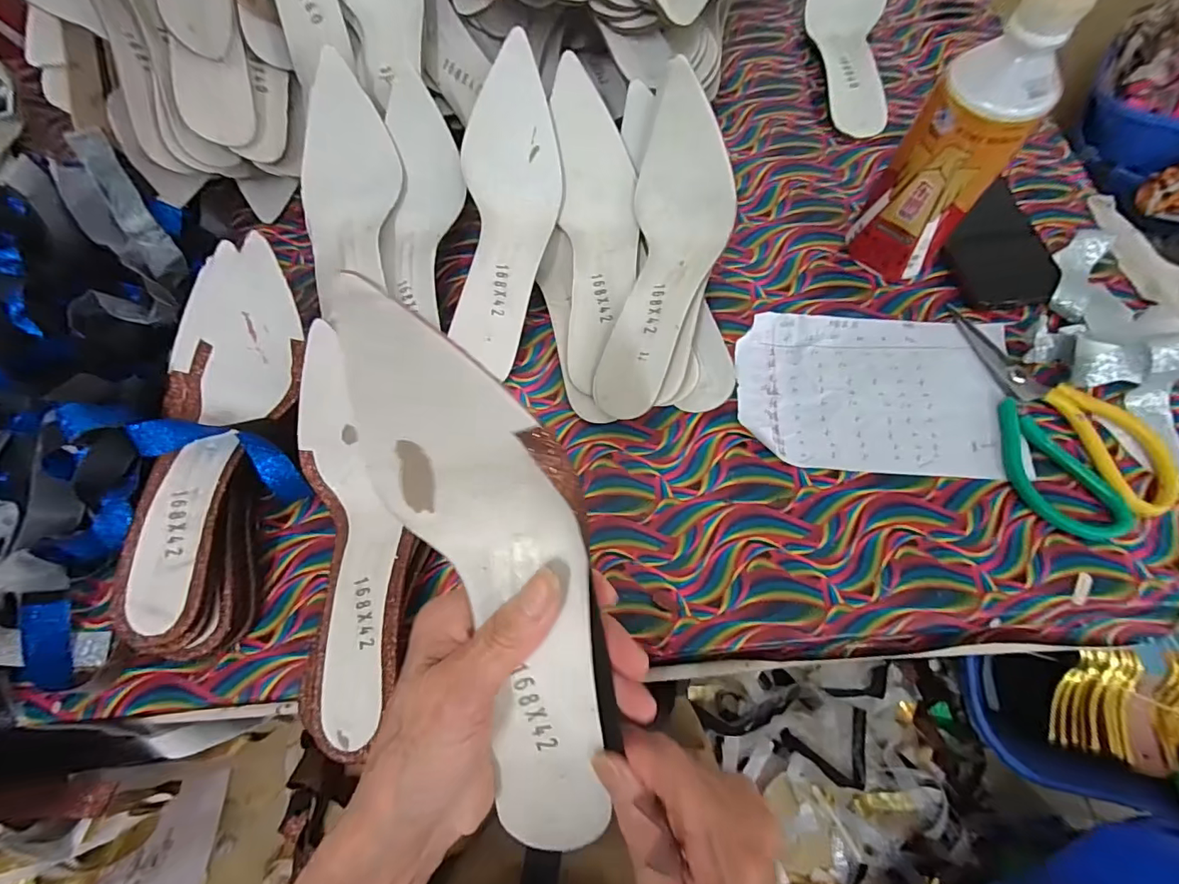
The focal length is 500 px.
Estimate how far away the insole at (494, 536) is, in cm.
21.1
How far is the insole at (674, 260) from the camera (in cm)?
37.1
